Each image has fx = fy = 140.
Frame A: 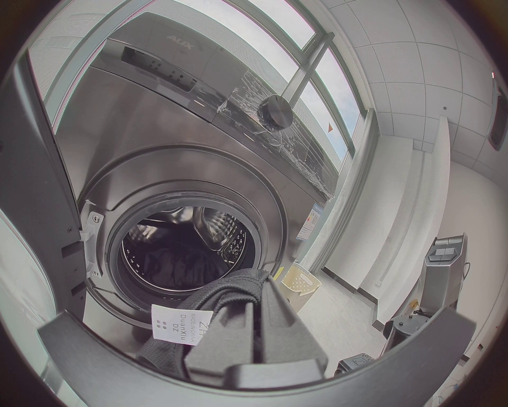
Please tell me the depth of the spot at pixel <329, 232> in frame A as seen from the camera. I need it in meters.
1.682 m.
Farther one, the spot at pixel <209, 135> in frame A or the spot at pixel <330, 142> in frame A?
The spot at pixel <330, 142> in frame A.
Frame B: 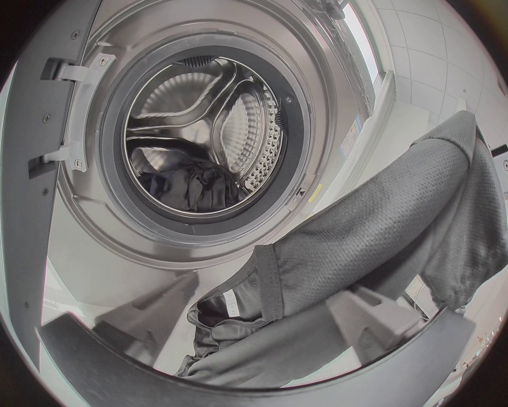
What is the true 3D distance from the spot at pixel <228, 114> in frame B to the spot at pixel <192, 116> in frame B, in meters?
0.113 m.
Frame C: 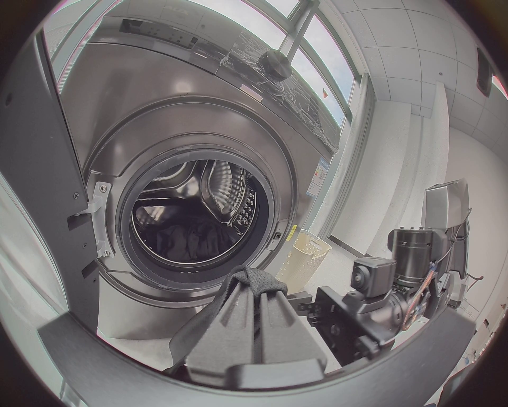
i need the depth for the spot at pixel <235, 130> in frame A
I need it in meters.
0.188 m.
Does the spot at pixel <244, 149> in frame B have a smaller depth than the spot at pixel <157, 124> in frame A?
No.
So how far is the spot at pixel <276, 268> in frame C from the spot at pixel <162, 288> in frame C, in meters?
0.342 m.
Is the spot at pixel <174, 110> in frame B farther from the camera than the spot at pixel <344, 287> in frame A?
No.
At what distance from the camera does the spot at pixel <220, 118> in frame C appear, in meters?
0.185 m.
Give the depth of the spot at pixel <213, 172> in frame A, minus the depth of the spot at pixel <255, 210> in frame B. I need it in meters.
-0.098 m.
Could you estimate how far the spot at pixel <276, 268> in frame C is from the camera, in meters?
0.437 m.
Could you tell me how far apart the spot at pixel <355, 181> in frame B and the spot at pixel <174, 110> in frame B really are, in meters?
2.278 m.
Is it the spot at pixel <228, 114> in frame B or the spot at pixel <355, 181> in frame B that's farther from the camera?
The spot at pixel <355, 181> in frame B.
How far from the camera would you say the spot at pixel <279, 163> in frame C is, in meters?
0.277 m.
